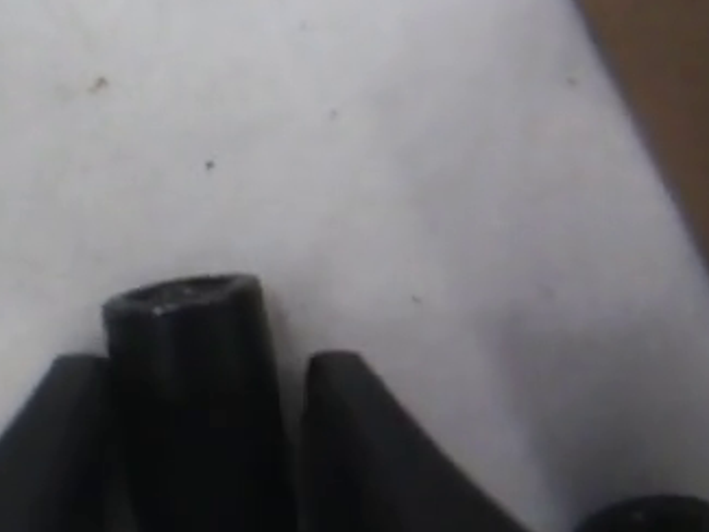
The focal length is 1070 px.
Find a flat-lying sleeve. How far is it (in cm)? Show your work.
Position in the image: (199, 498)
Endpoints: (122, 469), (288, 440)
Size in pixels = √((288 − 122)² + (469 − 440)²) = 169 px
Real size ≈ 1.8 cm
Distance from the camera = focal length × real size ÷ size in pixels = 1070 × 1.8 ÷ 169 = 11.4 cm
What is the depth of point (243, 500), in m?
0.11
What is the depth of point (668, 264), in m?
0.13
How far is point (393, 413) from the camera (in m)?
0.10
